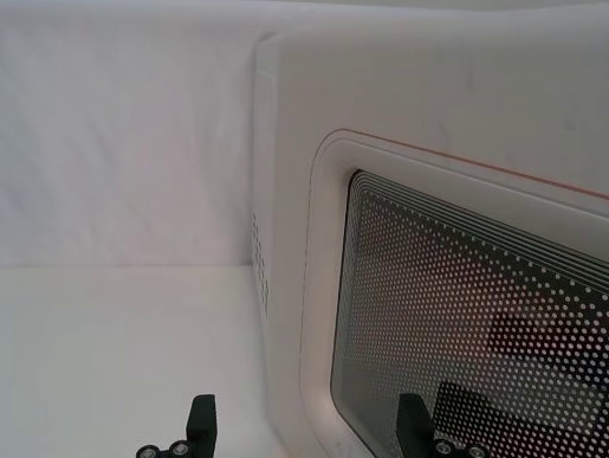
distance camera the surface at (51, 245)
(Unit: cm) Return JSON. Answer: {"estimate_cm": 51.8}
In this picture, how far from the camera is the surface at (170, 135)? (Unit: cm) Return JSON. Answer: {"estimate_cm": 50.0}
What's the length of the vector from the surface at (51, 245) to the surface at (110, 251)? (Unit: cm) Return JSON. Answer: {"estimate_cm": 6.5}
which of the surface at (110, 251) and the surface at (101, 346) does the camera see from farther away
Return JSON. Answer: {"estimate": "surface at (110, 251)"}
Is it the surface at (225, 426) or the surface at (422, 288) that's farther from the camera? Return JSON. Answer: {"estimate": "surface at (225, 426)"}
Tell me if the surface at (537, 265) is nearer to the camera than 7.3 cm. Return JSON. Answer: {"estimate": false}
